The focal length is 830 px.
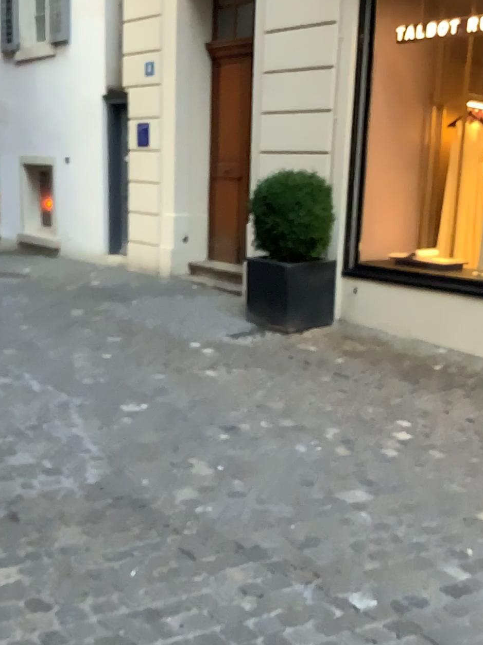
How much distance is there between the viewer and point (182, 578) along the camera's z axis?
2797 mm

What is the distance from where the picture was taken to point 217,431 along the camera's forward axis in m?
4.55

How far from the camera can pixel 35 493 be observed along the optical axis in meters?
3.41

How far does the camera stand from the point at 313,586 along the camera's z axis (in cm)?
284

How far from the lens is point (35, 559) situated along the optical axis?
2820mm

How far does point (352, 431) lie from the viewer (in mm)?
4810

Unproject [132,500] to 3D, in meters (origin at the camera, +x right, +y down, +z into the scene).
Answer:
(-0.45, 0.75, 3.45)

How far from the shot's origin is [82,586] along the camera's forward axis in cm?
267

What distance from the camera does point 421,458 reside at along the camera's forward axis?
14.5 feet

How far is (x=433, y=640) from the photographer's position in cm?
255

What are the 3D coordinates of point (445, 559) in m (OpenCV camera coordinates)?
(0.79, 0.92, 3.17)
